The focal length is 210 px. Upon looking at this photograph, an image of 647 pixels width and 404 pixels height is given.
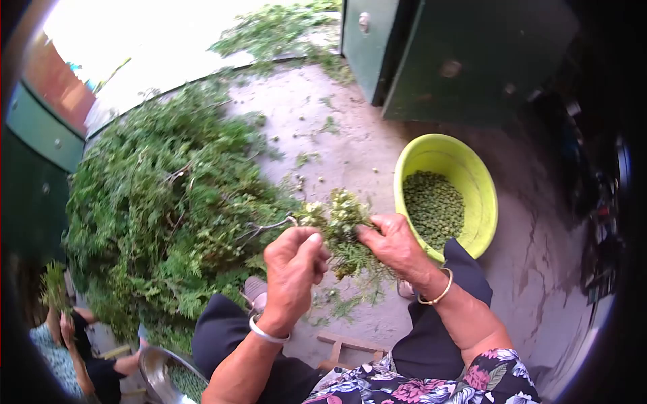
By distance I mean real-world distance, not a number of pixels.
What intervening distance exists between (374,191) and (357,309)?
44.9 cm

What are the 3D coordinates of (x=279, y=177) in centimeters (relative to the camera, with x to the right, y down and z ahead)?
(-13.3, -6.0, 77.5)

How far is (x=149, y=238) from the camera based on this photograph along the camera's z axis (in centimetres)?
53.5

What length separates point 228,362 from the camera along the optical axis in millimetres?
189

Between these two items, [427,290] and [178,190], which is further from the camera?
[178,190]

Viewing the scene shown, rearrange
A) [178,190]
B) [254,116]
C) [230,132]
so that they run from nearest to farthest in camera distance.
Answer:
[178,190]
[230,132]
[254,116]

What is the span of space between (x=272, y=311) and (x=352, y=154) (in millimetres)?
703

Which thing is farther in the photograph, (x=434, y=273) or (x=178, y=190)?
(x=178, y=190)

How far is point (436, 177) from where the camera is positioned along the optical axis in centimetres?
78.3

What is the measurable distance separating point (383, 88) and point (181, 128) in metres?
0.801

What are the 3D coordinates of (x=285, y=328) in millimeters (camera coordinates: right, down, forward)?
(-35, 161, 208)

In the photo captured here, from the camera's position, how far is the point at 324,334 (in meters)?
0.595

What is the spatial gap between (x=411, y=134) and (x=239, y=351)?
39.10 inches

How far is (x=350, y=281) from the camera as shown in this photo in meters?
0.656

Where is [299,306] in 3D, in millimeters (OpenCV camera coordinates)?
(-17, 128, 212)

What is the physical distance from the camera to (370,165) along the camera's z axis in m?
0.805

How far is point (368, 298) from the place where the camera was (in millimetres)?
645

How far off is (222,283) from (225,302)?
9.77 inches

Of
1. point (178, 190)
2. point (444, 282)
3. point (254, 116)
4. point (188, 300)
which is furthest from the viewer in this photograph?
point (254, 116)

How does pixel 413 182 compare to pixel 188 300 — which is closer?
pixel 188 300

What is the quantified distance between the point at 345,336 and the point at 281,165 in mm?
677

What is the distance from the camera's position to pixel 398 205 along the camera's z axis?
1.892 ft

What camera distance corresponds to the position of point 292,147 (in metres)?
0.805
